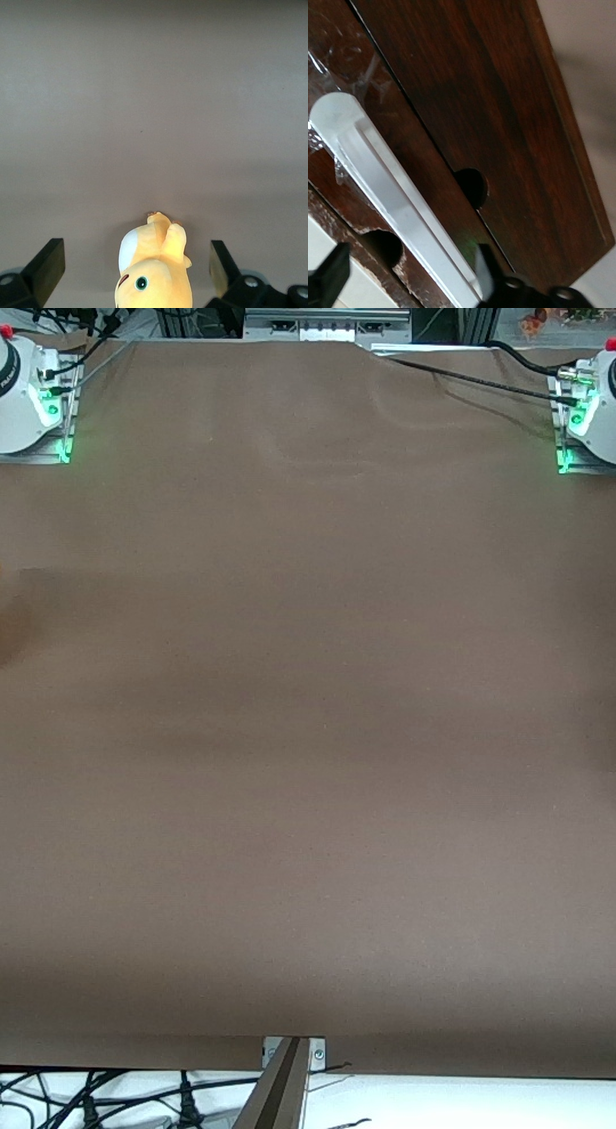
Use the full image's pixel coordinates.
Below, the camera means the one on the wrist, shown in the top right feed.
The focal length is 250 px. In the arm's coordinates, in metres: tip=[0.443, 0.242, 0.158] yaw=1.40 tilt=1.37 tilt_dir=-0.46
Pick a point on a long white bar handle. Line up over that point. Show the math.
Long white bar handle: at (383, 186)
Where the gripper would land: (596, 97)
Offset right in the picture ≈ -0.037 m
Offset up in the picture ≈ 0.006 m, ignoring height (the point only appears below the landing spot because of the viewpoint)
Picture right, in the arm's axes = (cos(yaw), sin(yaw)) = (cos(1.40), sin(1.40)) = (0.170, 0.985)
Picture up, in the arm's axes = (-sin(yaw), cos(yaw)) = (-0.985, 0.170)
Move = offset right · picture right + offset up · picture up = -0.037 · (0.170, 0.985) + 0.006 · (-0.985, 0.170) = (-0.012, -0.035) m
Goal = tip + move = (0.443, 0.242) + (-0.012, -0.035) = (0.431, 0.207) m
Distance to move = √((-0.012)² + (-0.035)²) = 0.037 m
Already lined up (within 0.02 m)? 0.037 ≥ 0.02, so no
